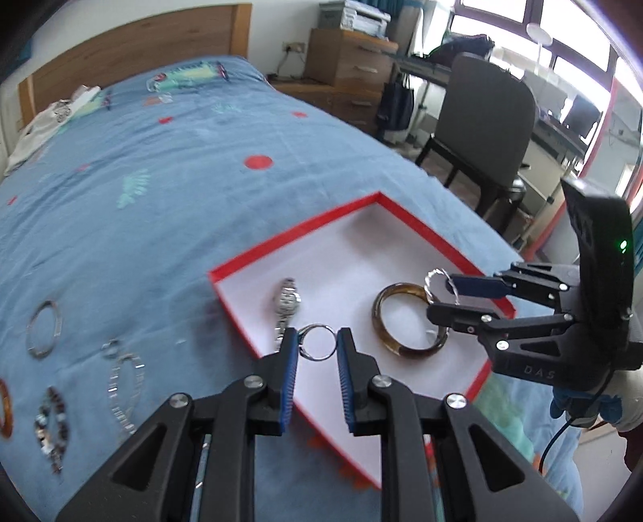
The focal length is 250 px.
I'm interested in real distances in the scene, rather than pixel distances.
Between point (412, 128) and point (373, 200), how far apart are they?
1.717 meters

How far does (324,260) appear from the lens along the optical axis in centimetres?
24.5

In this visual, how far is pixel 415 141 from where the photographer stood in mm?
1591

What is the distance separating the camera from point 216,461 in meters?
0.040

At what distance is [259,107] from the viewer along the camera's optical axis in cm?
55.6

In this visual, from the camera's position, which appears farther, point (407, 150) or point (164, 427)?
point (407, 150)

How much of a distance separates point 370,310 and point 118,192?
383 mm

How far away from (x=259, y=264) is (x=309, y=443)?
0.499ft

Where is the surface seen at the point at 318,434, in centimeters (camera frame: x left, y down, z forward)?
(0.0, 11.5, 14.5)

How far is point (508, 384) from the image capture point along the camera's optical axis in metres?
0.176

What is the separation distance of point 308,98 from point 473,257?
4.687ft

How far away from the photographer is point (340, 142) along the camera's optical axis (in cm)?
43.8

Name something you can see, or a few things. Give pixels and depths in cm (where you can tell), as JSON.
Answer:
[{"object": "small plain silver ring", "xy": [318, 342]}, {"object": "dark office chair", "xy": [482, 120], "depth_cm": 63.4}, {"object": "brown translucent bangle", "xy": [406, 321]}]

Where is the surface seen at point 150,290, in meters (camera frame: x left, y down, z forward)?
(0.154, 0.018, 0.189)

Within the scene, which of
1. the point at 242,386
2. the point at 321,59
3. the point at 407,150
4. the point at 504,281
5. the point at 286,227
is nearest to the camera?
the point at 242,386

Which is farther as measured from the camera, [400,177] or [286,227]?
[400,177]

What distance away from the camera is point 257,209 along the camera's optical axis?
0.275 meters

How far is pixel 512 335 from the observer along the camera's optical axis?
110 mm
